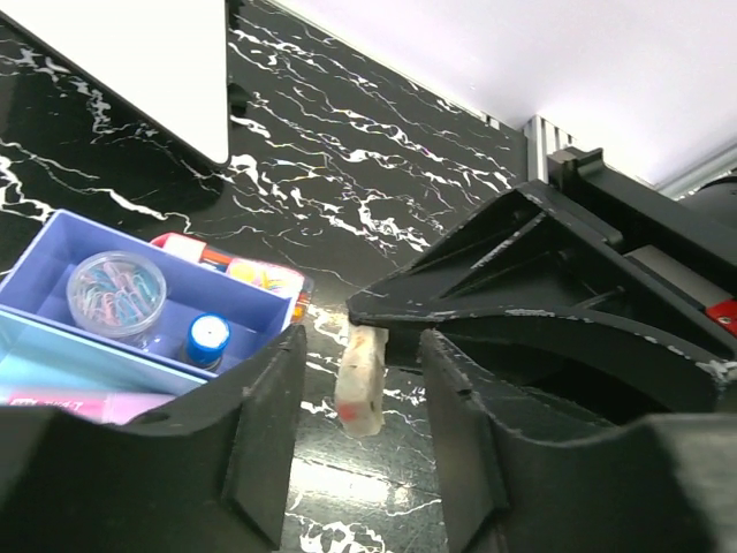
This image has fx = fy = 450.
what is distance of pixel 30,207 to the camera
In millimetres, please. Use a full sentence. Measured from the camera, pixel 30,207 is 347 mm away.
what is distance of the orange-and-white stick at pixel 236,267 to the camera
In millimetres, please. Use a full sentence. Measured from the camera, the orange-and-white stick at pixel 236,267 is 356 mm away.
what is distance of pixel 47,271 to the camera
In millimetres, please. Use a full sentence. Measured from the camera, pixel 47,271 is 304 mm away.
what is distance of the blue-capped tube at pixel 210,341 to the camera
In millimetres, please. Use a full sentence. Measured from the camera, the blue-capped tube at pixel 210,341 is 299 mm away.
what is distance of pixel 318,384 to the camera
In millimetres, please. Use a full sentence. Measured from the camera, pixel 318,384 is 394 mm away.
